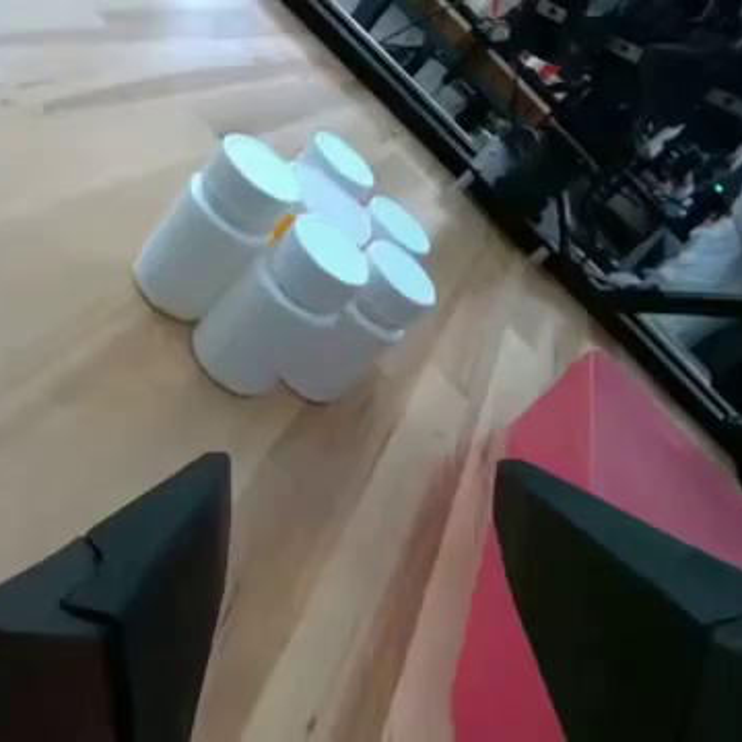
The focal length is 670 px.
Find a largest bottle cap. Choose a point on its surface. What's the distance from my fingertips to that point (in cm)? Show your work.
Where the fingertips would meet: at (373, 493), depth ≈ 11.0 cm
Largest bottle cap: at (318, 264), depth ≈ 23.4 cm
Ahead = object depth - fingertip depth = 23.4 - 11.0 = 12.4 cm
Right of the fingertips ≈ -0.8 cm
Down from the fingertips ≈ -5.8 cm
Straight-line distance = √(ahead² + right² + down²) = √(12.4² + (-0.8)² + (-5.8)²) = 13.7 cm
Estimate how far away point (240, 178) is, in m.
0.238
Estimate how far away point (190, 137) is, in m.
0.382
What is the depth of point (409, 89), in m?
0.716
